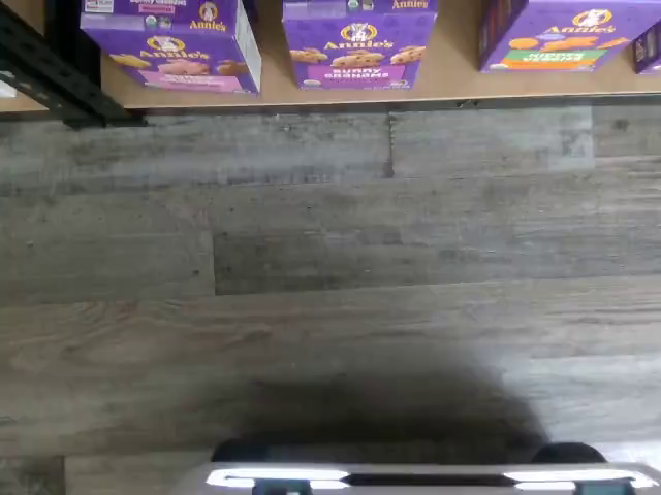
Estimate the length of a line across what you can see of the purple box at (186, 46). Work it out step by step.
Real size ≈ 15.6 cm
Endpoints: (100, 46), (256, 46)
Apparent size = 256 - 100 = 156 px
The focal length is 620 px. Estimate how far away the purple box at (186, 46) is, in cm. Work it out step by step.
Distance from the camera = focal length * real size / apparent size = 620 * 15.6 / 156 = 62.0 cm
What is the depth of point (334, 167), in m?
0.821
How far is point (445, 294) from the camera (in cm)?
80.8
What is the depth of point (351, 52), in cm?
63.1
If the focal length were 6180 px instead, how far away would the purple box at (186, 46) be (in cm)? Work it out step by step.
Distance from the camera = focal length * real size / apparent size = 6180 * 15.6 / 156 = 618.0 cm
